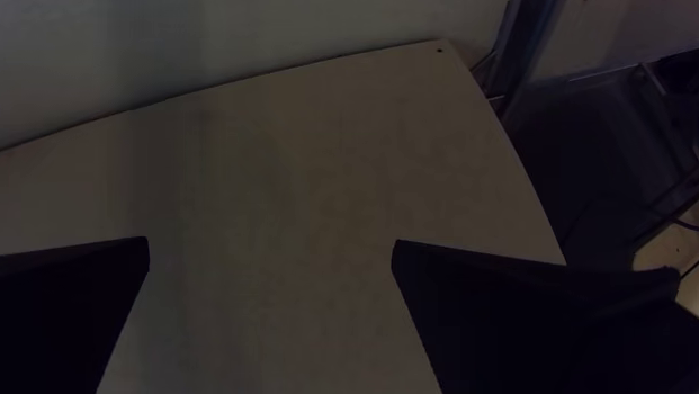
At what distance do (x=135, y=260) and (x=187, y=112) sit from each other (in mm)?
351

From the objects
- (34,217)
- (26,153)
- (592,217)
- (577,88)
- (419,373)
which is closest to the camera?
(419,373)

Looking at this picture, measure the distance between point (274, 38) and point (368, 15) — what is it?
0.113 metres

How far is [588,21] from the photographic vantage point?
51.4 cm

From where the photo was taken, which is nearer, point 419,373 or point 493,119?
point 419,373

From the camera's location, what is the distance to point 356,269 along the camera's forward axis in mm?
337

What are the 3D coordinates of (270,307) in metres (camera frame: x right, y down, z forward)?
(-0.064, 0.096, 0.318)

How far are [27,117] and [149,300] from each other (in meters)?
0.303

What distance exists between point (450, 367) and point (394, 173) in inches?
11.80

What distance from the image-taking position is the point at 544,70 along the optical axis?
1.965ft

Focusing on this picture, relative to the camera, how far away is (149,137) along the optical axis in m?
0.383

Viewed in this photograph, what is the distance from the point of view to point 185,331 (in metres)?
0.303

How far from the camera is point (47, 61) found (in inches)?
12.20

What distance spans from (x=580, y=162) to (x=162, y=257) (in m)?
0.673

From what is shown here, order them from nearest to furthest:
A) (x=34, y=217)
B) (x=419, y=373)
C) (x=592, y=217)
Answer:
(x=419, y=373)
(x=34, y=217)
(x=592, y=217)

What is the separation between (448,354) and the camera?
0.085m

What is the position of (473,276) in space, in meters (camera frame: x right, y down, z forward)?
(0.026, 0.017, 0.077)

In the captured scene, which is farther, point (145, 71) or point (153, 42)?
point (145, 71)

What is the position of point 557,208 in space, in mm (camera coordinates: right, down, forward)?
(345, 28, 572)

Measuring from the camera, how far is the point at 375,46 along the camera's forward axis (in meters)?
0.456

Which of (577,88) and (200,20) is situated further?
(577,88)

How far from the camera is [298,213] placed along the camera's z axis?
35.6 centimetres

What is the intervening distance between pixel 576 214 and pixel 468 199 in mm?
325
